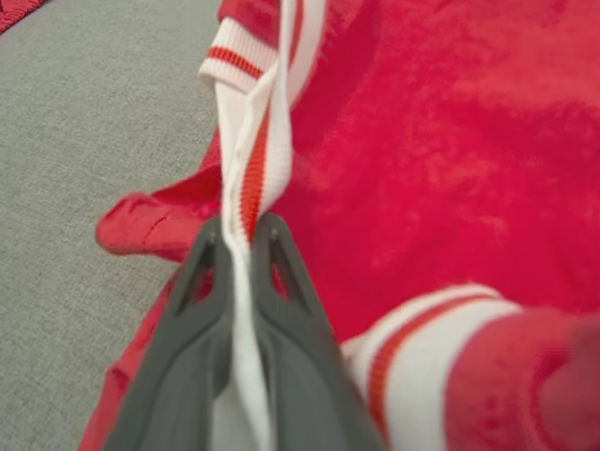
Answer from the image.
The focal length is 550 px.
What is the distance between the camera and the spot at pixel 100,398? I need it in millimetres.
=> 170 millimetres or so.
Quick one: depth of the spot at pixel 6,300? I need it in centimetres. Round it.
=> About 20 centimetres.
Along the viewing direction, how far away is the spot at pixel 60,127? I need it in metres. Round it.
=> Its depth is about 0.26 metres.
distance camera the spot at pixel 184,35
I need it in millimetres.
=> Roughly 290 millimetres from the viewpoint.
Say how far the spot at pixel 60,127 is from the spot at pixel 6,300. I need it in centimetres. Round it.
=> ~10 centimetres
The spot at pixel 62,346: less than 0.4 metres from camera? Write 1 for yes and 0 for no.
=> 1
